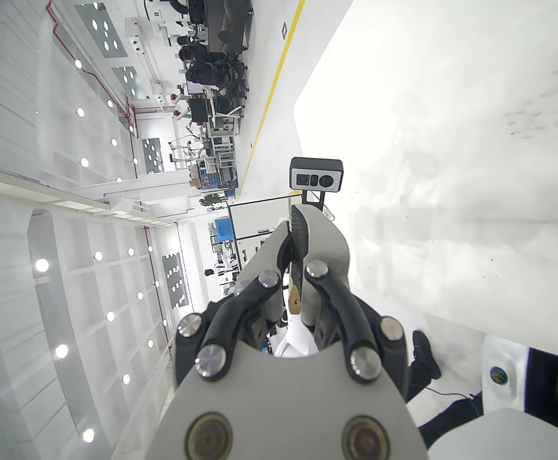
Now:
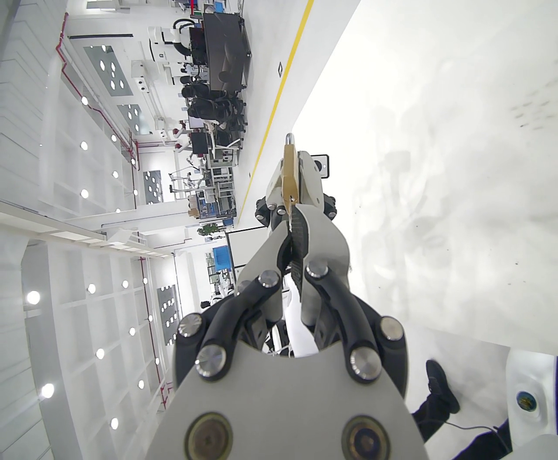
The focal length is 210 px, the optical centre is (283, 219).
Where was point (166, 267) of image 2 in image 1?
[170, 236]
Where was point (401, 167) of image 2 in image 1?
[399, 158]
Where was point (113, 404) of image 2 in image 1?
[125, 362]
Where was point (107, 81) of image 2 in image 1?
[100, 42]
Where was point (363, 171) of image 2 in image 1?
[363, 158]
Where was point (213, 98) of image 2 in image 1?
[212, 60]
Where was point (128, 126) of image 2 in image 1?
[124, 90]
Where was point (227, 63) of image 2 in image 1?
[227, 22]
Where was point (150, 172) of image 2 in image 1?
[149, 140]
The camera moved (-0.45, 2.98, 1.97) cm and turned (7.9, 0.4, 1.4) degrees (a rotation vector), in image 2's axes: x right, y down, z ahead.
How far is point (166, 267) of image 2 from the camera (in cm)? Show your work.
Match in image 1: (170, 236)
Lens distortion: small
Without the rotation = (170, 236) rotated by (-7.9, -0.4, -1.4) degrees = (166, 269)
Parallax in y = 269 − 267 = 2 px, too small to triangulate
Depth ≈ 599.7 cm
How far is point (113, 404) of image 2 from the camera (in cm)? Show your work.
Match in image 1: (125, 362)
Lens distortion: too large to triangulate
Depth ≈ 348.2 cm
